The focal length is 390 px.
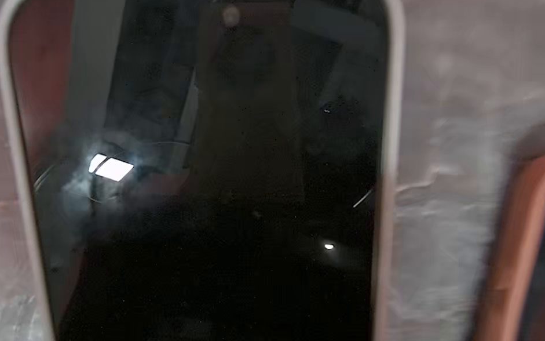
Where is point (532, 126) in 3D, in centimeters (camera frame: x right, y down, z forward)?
(7.3, -1.2, 12.4)

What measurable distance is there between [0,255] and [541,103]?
0.538 ft

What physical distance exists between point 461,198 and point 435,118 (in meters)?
0.023

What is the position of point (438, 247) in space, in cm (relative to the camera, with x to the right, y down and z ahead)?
(4.7, 2.1, 12.2)

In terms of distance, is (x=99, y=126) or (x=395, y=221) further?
(x=395, y=221)

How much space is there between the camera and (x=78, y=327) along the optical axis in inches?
3.09

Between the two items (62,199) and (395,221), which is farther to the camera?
(395,221)

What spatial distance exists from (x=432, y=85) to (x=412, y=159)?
0.068 ft

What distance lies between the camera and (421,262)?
0.122 meters

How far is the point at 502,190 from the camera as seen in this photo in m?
0.124

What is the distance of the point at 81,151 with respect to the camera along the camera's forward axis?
73mm

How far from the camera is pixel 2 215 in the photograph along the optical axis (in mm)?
107

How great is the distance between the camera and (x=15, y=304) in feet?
0.356

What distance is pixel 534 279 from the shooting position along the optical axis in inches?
4.65

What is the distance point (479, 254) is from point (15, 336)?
14.0 centimetres

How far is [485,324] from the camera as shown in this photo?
0.122m
